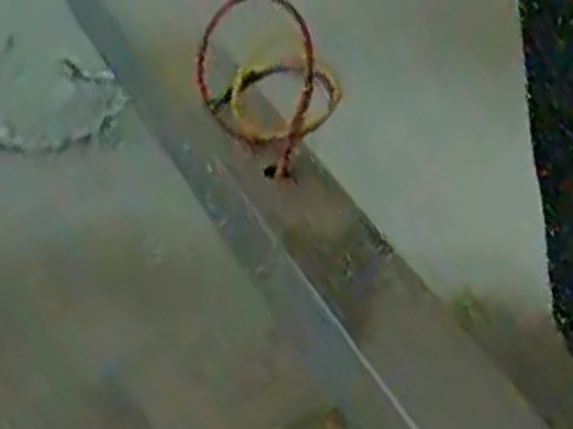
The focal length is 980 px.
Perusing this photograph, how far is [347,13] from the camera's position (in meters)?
0.479

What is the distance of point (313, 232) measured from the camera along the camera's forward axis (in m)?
0.508

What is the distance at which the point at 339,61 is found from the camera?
489 millimetres

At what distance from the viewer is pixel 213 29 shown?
46.9 centimetres

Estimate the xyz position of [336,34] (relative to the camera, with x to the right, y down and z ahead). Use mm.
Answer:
(24, -88, 481)

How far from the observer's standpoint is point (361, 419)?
1.359 ft

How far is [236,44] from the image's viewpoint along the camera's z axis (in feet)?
1.553

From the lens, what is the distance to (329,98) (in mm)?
493

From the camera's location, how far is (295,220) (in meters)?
0.497

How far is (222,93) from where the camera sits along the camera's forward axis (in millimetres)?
483

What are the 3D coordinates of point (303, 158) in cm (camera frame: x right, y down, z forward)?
(0.9, -2.8, 49.1)

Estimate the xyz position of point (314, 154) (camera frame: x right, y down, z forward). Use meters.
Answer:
(0.014, -0.030, 0.496)

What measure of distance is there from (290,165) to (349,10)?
8.0 cm
